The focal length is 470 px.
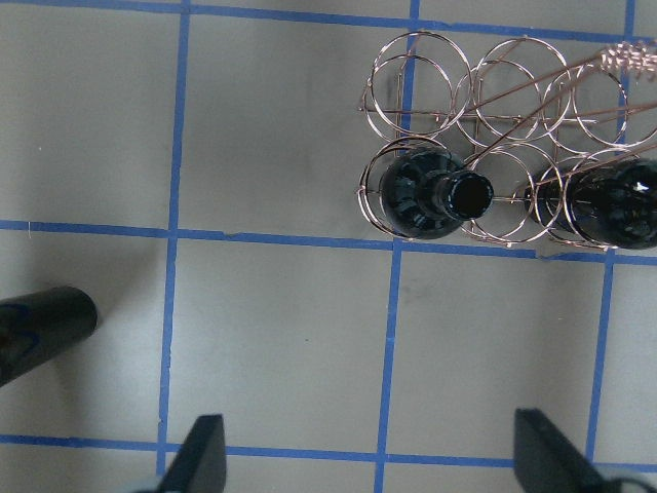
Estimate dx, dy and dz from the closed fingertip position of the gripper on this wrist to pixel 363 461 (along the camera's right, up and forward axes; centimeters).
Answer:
(2.2, -18.5, 37.2)

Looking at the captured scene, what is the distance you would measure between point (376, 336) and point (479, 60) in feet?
1.05

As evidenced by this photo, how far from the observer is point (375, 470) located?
20.96 inches

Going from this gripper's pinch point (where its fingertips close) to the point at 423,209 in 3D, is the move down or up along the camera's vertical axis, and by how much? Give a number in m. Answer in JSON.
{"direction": "up", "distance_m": 0.084}

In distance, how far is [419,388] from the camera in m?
0.53

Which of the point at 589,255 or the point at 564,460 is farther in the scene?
the point at 589,255

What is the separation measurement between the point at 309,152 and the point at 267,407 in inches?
11.15

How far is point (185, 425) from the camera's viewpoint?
1.720ft

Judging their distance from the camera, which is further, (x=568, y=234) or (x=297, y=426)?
(x=297, y=426)

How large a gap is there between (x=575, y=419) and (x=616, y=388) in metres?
0.06

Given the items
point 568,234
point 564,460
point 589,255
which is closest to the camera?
point 564,460

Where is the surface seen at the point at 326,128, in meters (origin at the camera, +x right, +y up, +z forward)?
(-0.008, 0.122, 0.507)

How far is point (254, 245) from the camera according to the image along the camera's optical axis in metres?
0.51

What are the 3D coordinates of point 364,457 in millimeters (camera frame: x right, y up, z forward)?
(34, -240, 531)

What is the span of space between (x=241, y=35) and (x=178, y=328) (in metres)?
0.32

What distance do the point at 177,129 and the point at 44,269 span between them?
209mm

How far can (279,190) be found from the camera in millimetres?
511

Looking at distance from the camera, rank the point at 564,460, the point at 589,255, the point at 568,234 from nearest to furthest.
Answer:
1. the point at 564,460
2. the point at 568,234
3. the point at 589,255

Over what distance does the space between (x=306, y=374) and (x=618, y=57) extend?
42.3 cm

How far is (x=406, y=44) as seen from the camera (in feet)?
1.65

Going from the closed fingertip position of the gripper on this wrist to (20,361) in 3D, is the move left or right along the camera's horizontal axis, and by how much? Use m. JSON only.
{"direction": "left", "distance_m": 0.267}

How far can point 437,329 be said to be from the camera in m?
0.52

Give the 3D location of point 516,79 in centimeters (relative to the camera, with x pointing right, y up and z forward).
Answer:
(19.5, 17.5, 50.8)

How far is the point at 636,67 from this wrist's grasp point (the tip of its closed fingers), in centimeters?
18.0

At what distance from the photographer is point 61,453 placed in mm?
523

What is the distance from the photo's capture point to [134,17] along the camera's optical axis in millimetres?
496
